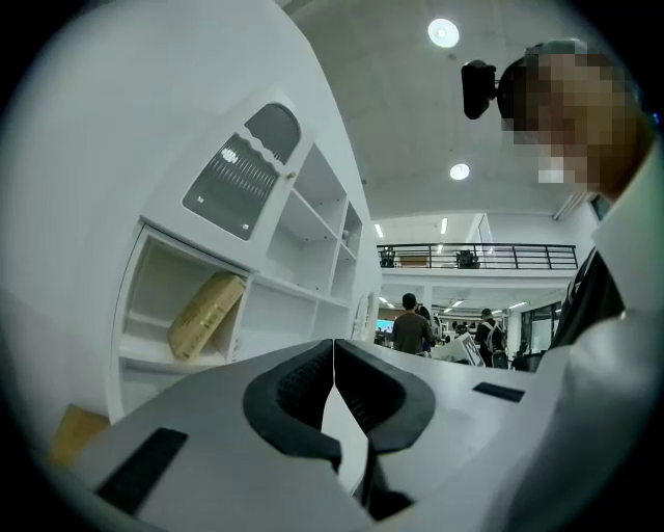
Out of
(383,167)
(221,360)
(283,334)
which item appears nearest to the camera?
(221,360)

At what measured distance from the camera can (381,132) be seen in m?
3.745

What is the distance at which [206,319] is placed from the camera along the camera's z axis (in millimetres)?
289

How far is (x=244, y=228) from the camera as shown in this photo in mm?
373

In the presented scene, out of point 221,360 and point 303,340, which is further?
point 303,340

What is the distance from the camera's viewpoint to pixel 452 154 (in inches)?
134.65

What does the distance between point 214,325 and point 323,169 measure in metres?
0.853

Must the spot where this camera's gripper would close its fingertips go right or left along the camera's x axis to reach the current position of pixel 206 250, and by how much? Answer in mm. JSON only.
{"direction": "left", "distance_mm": 287}

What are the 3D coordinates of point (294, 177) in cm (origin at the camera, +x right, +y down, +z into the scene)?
(-13.1, -31.8, 51.3)

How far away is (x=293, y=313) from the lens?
90.8cm

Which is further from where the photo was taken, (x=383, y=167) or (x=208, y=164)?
(x=383, y=167)

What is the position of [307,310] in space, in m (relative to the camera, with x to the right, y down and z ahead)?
(-0.154, 0.300, 1.029)

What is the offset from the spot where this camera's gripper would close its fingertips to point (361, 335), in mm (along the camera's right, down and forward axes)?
(373, 799, 1706)

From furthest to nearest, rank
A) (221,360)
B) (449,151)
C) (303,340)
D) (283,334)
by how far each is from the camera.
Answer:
(449,151) > (303,340) > (283,334) > (221,360)

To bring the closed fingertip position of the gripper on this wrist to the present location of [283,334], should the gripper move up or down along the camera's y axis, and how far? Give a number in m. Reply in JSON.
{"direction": "down", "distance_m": 0.337}

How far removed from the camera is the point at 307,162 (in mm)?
745

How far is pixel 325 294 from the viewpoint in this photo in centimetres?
76.3

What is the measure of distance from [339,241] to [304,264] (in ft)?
0.774

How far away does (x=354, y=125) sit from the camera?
3749 millimetres

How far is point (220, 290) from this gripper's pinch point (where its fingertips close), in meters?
0.358

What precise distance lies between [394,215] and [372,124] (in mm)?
3333

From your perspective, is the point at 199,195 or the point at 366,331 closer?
the point at 199,195

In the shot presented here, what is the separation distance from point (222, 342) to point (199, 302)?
127 millimetres

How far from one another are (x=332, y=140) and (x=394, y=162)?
14.231ft

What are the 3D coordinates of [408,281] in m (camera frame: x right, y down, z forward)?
(2.273, 0.449, 4.305)

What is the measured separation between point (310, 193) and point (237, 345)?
37.41 inches

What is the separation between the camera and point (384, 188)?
5288mm
